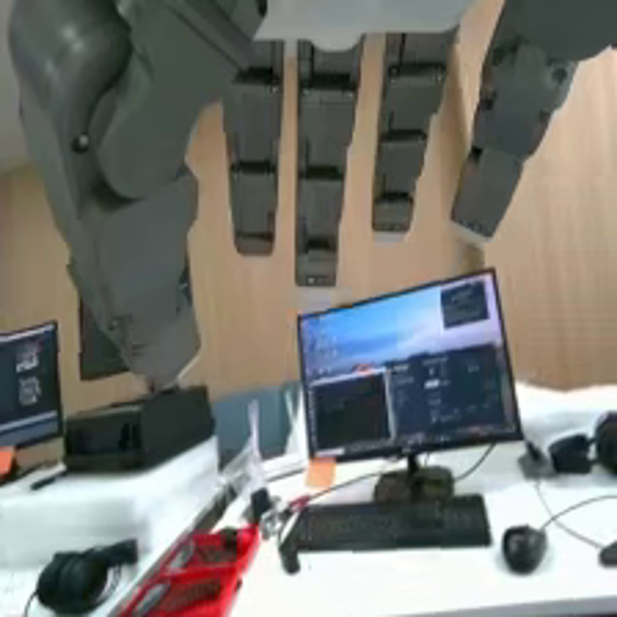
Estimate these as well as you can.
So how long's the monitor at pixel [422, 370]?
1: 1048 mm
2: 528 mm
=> 2
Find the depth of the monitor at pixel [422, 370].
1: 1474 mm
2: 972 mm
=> 2
